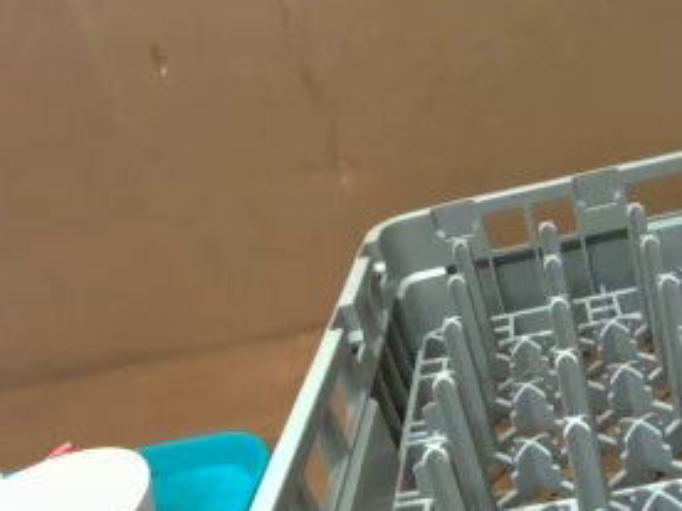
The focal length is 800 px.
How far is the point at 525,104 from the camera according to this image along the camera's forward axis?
56.8 cm

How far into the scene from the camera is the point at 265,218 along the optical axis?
25.52 inches

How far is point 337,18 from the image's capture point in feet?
1.893

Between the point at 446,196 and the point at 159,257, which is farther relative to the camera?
the point at 159,257

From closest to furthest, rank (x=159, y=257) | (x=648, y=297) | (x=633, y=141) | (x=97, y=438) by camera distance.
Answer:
1. (x=648, y=297)
2. (x=633, y=141)
3. (x=97, y=438)
4. (x=159, y=257)

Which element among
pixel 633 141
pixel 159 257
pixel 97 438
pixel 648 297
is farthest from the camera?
pixel 159 257

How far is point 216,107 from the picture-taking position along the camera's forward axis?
622 mm

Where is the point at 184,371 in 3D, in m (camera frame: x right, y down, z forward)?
(-0.123, 0.096, 0.683)

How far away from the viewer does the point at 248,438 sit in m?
0.497

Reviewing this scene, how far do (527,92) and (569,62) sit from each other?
1.41 inches

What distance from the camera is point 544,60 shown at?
1.815 feet

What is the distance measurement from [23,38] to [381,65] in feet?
0.843

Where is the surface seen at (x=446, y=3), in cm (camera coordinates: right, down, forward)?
(7.3, -17.1, 55.5)

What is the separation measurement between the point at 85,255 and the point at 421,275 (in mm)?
309

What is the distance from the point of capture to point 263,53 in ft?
1.962

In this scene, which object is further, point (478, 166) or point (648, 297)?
point (478, 166)

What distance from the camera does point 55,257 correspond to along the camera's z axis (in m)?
0.706

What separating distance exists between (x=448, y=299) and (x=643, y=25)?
231 millimetres

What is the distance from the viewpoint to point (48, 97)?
649mm

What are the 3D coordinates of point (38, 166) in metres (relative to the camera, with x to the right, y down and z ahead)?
(-0.226, -0.066, 0.675)

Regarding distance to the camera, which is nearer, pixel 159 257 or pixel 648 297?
pixel 648 297

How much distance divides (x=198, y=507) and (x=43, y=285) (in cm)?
31.7

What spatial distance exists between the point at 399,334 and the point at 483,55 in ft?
0.690
